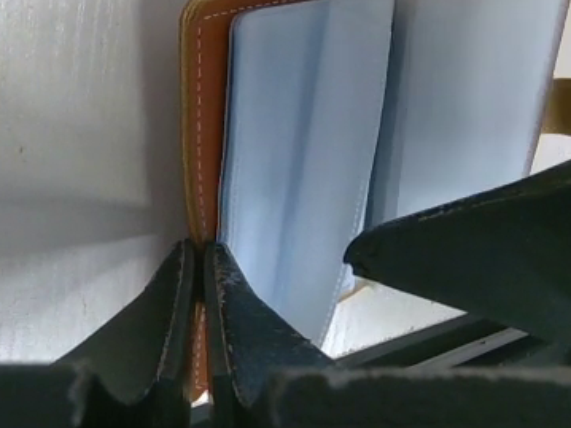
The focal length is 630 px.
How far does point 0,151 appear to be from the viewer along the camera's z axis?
121 mm

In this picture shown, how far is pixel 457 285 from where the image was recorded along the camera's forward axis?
157 millimetres

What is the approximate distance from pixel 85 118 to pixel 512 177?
14.9 cm

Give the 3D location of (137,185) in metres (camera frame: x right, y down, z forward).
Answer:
(-0.036, -0.007, 0.147)

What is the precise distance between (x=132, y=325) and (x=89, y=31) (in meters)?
0.067

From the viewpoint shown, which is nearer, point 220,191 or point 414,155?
point 220,191

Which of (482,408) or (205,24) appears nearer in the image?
(482,408)

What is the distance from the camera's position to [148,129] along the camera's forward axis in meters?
0.143

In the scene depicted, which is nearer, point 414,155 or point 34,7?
point 34,7

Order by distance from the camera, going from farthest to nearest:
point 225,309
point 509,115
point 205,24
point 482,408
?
point 509,115, point 205,24, point 225,309, point 482,408

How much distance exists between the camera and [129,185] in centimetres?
14.6

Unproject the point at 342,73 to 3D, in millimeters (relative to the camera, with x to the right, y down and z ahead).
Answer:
(14, -35, 156)

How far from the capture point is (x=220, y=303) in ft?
0.332

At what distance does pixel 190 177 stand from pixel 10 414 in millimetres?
114

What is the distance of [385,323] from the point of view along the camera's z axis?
9.55 inches

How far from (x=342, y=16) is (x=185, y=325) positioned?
91 millimetres

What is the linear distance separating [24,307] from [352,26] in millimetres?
103

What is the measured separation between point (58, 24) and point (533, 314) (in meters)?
0.126

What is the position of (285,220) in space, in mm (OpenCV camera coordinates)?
(-1, 2, 161)

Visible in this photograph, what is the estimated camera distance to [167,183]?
0.153 metres

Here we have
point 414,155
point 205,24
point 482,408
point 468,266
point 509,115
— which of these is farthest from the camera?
point 509,115

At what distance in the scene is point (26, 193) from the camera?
5.05 inches

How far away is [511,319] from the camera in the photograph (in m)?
0.159
